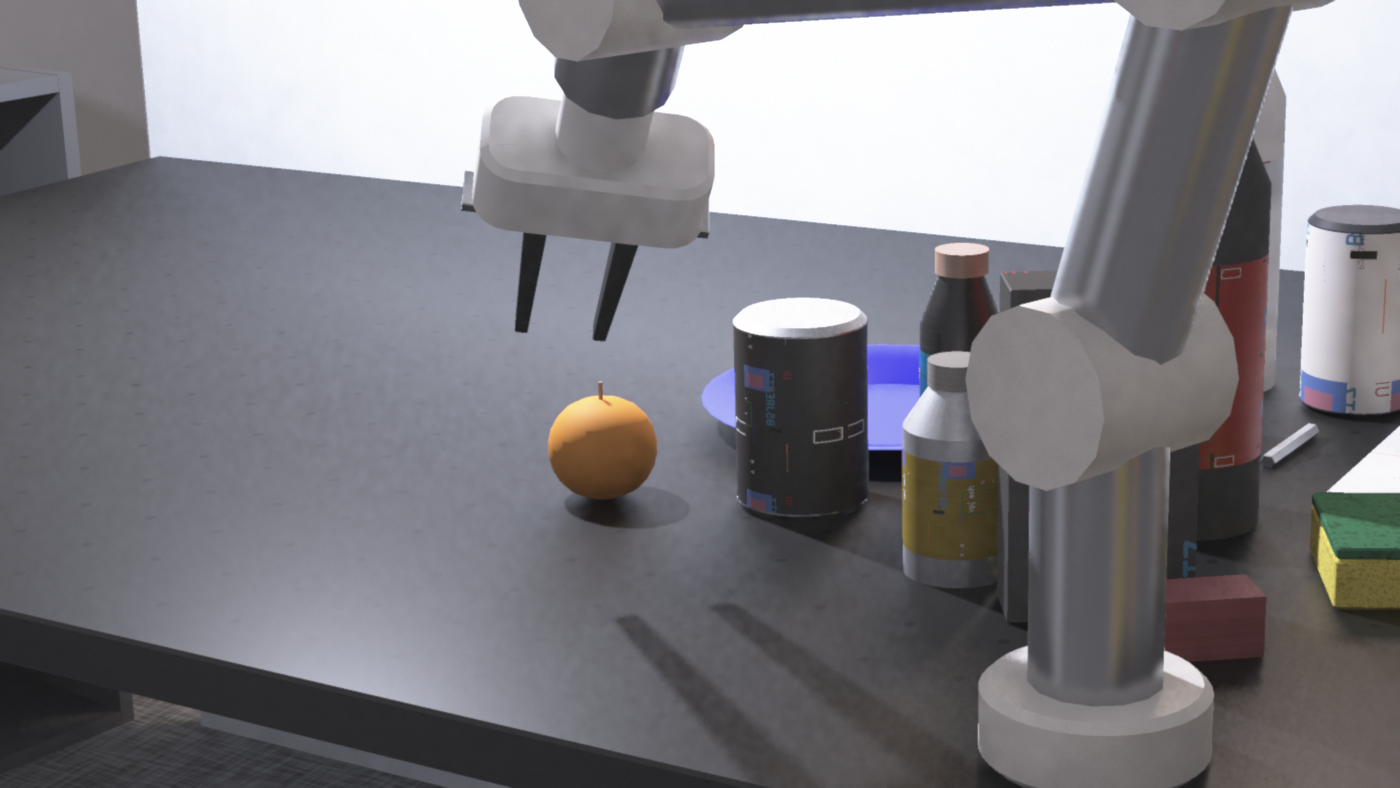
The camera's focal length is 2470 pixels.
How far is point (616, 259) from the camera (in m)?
1.250
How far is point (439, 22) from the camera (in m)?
2.243
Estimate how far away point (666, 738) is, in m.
1.090
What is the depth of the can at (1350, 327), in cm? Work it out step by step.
Physical size ≈ 13.0 cm
Edge pixels: (1350, 205), (1350, 418)
Size in the image = 418 - 205 = 213 px
Distance = focal length · physical size / size in the image = 2470 · 13.0 / 213 = 150.8 cm
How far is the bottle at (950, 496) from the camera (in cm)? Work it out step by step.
Physical size ≈ 12.0 cm
Edge pixels: (950, 352), (950, 587)
Size in the image = 587 - 352 = 235 px
Distance = focal length · physical size / size in the image = 2470 · 12.0 / 235 = 126.1 cm
